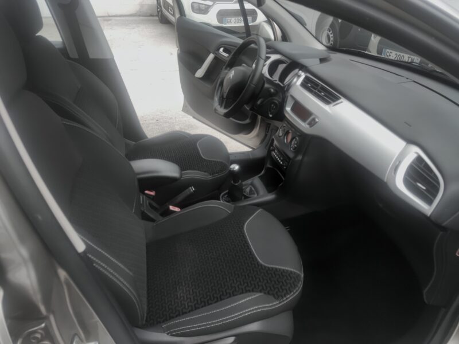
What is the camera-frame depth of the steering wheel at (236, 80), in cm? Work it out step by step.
Opposite edges: (261, 36), (222, 116)
Real size across the view ~ 38.7 cm
Size in the image = sqrt((261 - 222)**2 + (116 - 36)**2) = 89 px
Focal length ~ 320 px
Distance = focal length * real size / size in the image = 320 * 38.7 / 89 = 139.1 cm
